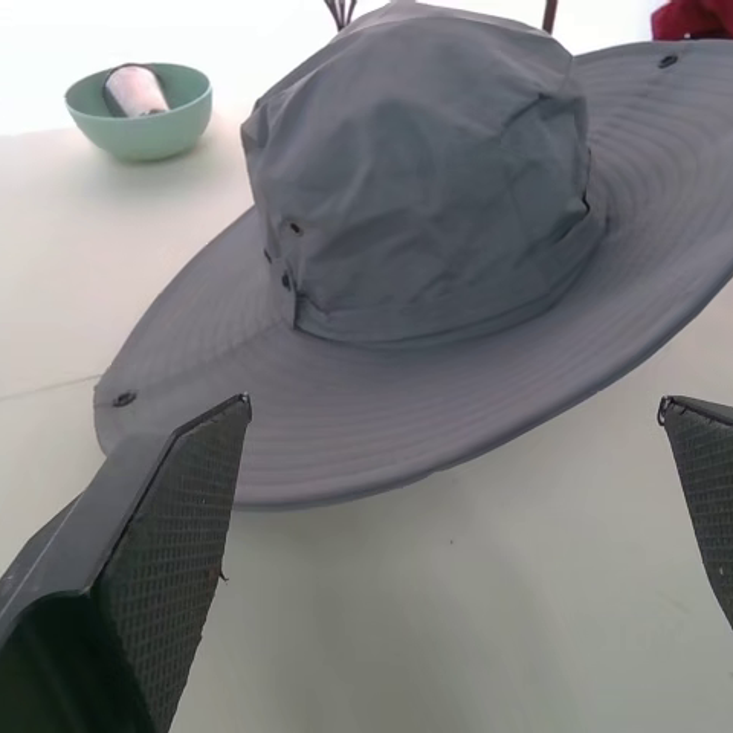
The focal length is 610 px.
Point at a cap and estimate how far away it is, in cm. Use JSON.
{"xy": [417, 185], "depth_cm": 21.8}
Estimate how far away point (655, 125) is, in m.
0.245
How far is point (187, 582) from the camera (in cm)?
7.6
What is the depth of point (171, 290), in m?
0.321
